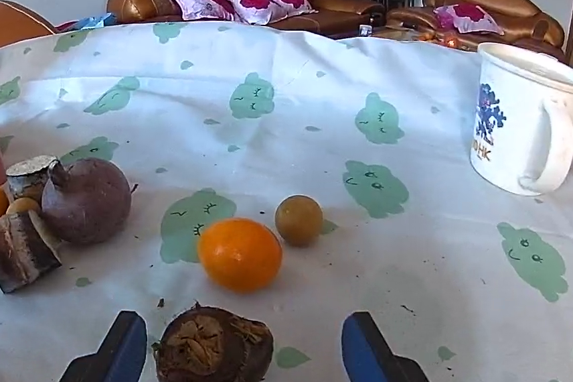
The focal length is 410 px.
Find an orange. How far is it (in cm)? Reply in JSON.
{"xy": [238, 252], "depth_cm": 18.1}
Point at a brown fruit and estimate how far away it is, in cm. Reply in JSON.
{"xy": [298, 218], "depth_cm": 21.2}
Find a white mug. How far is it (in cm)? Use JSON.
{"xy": [532, 100], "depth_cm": 21.6}
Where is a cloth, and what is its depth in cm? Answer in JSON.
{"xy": [223, 118], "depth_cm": 34.9}
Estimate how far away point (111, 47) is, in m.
0.43
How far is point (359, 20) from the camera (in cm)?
294.3
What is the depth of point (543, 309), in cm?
17.2
